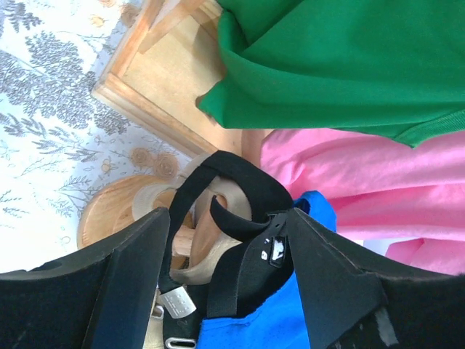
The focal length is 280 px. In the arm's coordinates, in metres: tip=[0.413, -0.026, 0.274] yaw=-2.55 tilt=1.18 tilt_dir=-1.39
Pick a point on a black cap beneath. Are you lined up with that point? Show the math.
Black cap beneath: at (243, 273)
Spot straight below the gripper: (76, 214)
Gap right in the picture ≈ 0.042 m
Gap up in the picture ≈ -0.040 m
Picture right, in the arm's axes = (cos(yaw), sin(yaw)) = (cos(-2.55), sin(-2.55)) = (-0.830, -0.558)
Picture up, in the arm's axes = (-sin(yaw), cos(yaw)) = (0.558, -0.830)
Move = gap right * picture right + gap up * picture up = 0.042 * (-0.830, -0.558) + (-0.040) * (0.558, -0.830) = (-0.057, 0.010) m
New position = tip + move = (0.413, -0.026) + (-0.057, 0.010) = (0.356, -0.016) m
Length of the move = sqrt((-0.057)^2 + 0.010^2) = 0.058 m
Lined up (within 0.02 m)? 0.058 >= 0.02, so no
